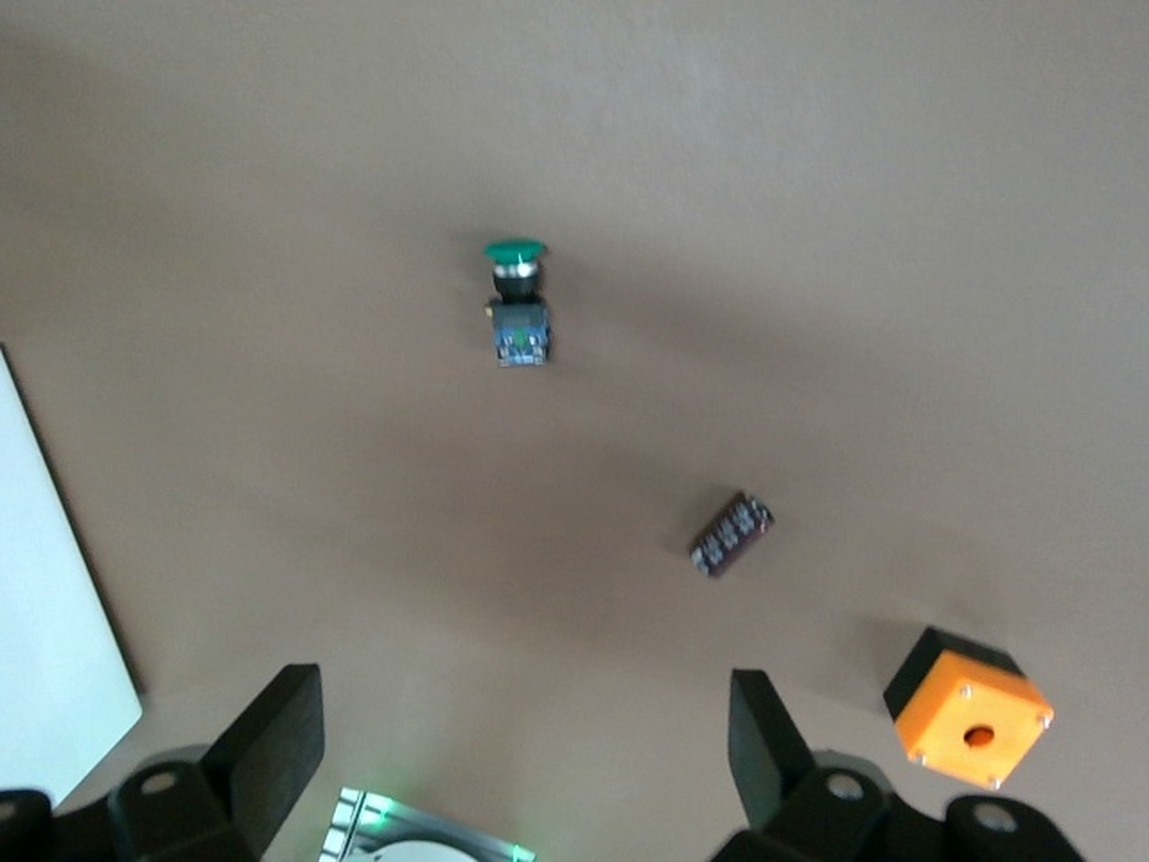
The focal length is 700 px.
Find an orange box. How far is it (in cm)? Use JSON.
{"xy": [964, 706], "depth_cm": 48.3}
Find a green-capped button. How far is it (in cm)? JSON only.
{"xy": [517, 306], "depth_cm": 45.2}
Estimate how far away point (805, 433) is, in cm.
49.0
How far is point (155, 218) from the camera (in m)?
0.482
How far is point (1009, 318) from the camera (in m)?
0.449
